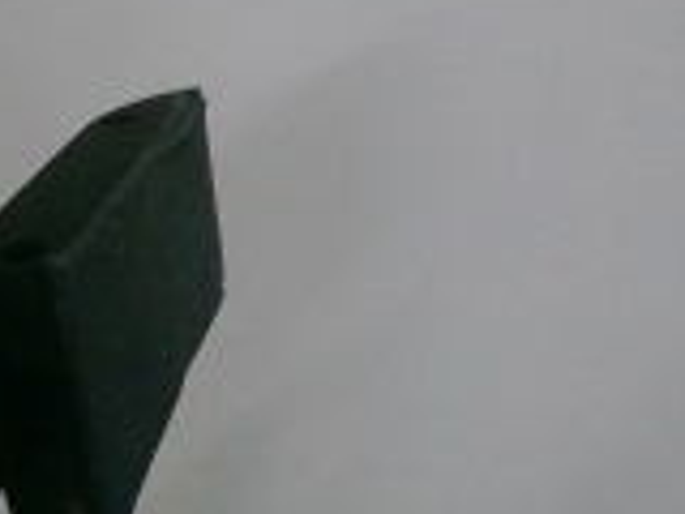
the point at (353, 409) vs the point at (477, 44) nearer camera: the point at (353, 409)
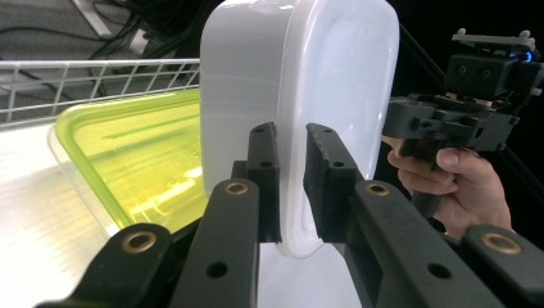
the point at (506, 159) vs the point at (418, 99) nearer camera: the point at (418, 99)
